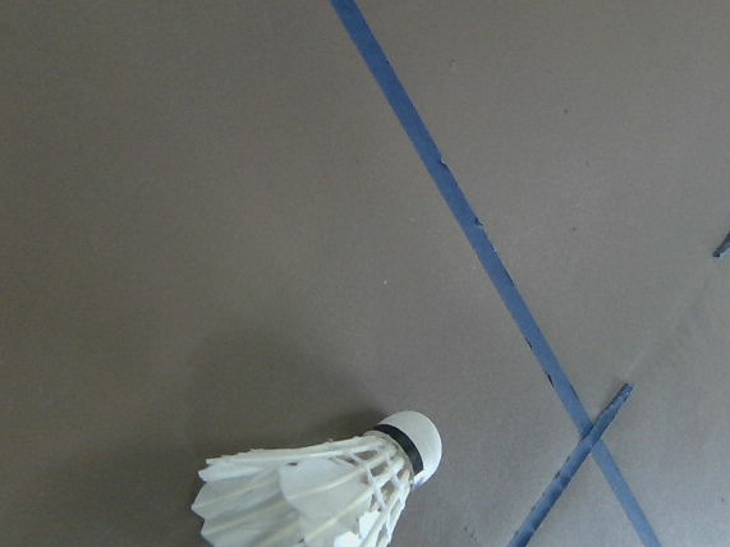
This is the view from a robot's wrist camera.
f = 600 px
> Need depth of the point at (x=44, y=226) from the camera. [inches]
7.0
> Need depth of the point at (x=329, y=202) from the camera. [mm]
227
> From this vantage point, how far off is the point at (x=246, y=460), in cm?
19.5
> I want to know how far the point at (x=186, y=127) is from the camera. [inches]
7.8
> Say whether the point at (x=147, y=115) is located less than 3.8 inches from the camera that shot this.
no
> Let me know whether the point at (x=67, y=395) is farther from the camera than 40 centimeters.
no
